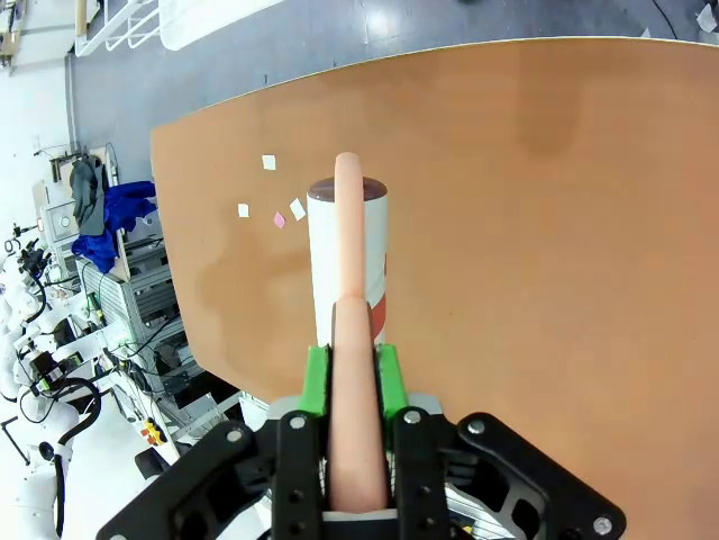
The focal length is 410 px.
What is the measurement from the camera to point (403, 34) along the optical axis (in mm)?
1277

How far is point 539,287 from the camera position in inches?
15.65

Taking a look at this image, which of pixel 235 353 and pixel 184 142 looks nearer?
pixel 184 142

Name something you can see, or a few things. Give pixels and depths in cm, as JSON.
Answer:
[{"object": "scraps", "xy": [280, 221], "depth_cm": 61.0}, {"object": "table", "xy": [529, 225], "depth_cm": 38.5}, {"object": "lint roller", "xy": [349, 253], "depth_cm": 16.3}]

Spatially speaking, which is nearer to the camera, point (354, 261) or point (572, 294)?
point (354, 261)

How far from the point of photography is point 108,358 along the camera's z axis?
215.7 centimetres

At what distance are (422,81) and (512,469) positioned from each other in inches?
16.06

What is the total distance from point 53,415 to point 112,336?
97.1 cm

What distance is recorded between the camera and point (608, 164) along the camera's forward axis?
31.6 cm

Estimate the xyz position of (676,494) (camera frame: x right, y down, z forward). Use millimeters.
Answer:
(390, 267, 336)

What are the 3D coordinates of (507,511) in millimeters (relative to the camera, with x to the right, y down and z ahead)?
(40, 64, 93)

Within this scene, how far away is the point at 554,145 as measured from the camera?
34.3 cm

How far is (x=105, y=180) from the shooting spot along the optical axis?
4.795 ft

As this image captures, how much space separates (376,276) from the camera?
0.604 ft

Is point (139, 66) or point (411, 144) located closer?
point (411, 144)

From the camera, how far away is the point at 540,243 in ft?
1.257

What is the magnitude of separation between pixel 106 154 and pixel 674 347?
1.886 metres

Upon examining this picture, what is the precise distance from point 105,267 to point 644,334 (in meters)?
1.922
